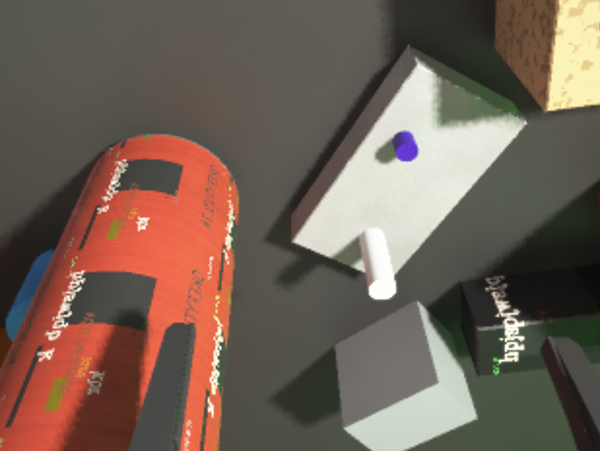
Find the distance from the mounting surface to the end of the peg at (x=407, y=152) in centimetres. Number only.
0.7
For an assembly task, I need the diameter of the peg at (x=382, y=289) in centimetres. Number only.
0.8
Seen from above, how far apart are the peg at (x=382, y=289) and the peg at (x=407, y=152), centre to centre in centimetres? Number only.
3.9
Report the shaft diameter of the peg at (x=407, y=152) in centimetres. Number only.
0.7
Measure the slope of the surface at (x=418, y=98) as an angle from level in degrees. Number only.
0
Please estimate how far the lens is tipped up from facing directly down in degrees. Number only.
37
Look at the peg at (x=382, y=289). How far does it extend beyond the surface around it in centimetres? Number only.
2.6
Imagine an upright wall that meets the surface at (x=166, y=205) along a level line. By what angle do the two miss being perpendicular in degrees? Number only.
90
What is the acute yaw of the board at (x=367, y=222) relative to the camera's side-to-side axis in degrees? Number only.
60
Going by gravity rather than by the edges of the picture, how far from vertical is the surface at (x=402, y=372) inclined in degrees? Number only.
0
